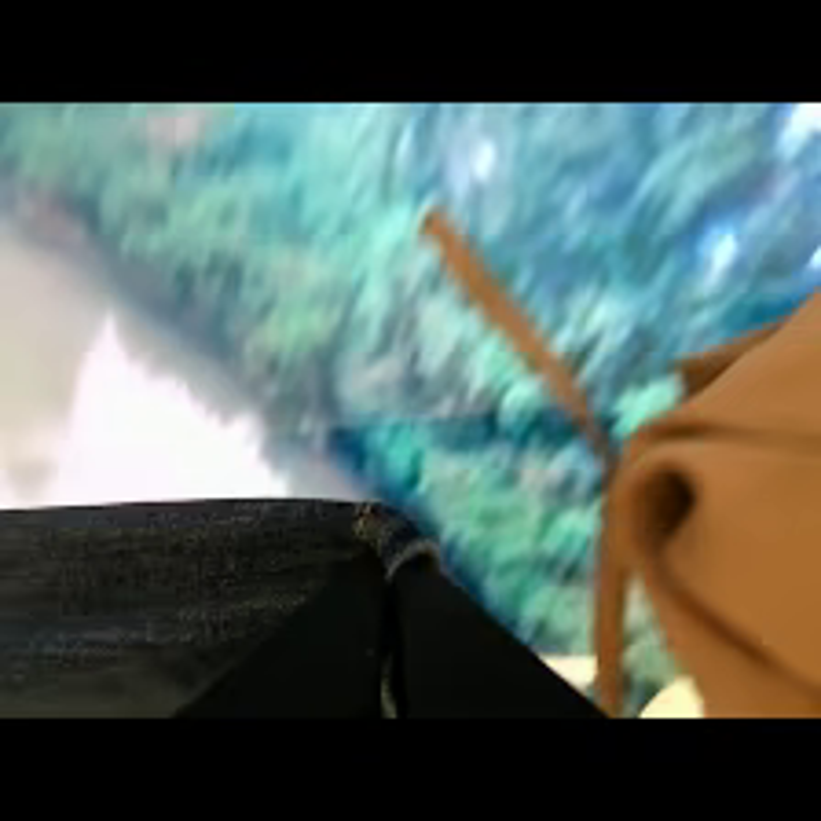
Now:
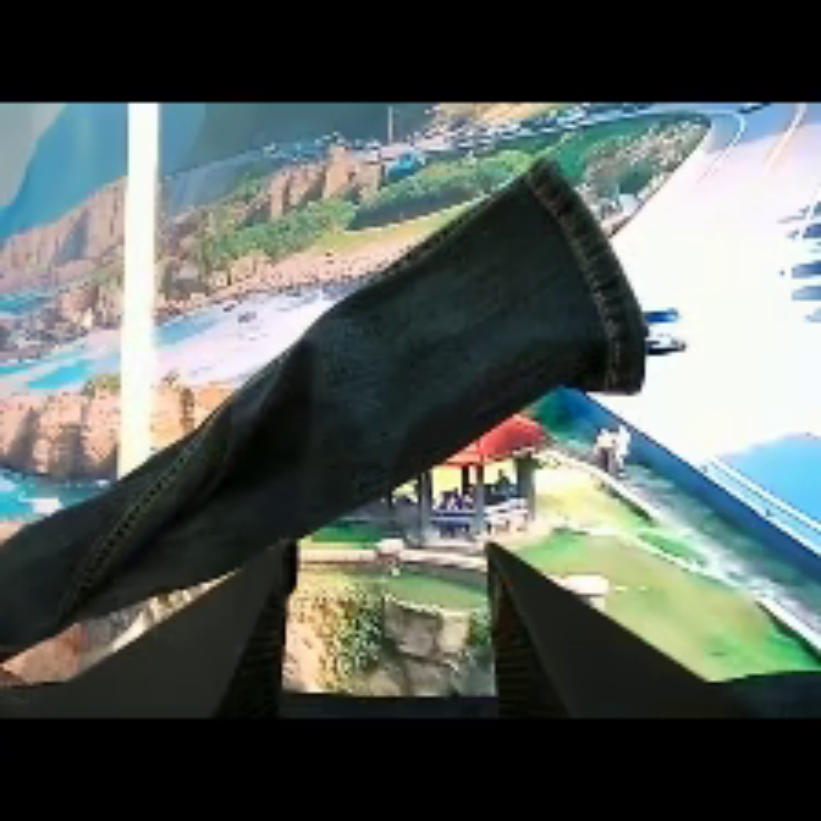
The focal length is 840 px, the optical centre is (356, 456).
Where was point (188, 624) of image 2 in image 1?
on the gripper
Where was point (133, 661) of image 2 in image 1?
on the gripper
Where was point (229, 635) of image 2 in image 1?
on the gripper
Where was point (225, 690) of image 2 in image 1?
on the gripper
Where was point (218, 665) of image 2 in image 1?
on the gripper
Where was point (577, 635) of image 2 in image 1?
on the gripper
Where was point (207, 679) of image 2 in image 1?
on the gripper
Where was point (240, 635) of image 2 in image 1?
on the gripper
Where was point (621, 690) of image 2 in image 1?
on the gripper
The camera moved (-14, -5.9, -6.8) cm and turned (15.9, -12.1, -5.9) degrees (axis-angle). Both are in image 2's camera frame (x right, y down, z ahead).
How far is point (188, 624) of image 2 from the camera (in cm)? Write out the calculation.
In image 1: it moves with the camera, so can't triangulate
Estimated depth ≈ 12.6 cm
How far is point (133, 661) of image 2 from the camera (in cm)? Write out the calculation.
In image 1: it moves with the camera, so can't triangulate
Estimated depth ≈ 11.5 cm
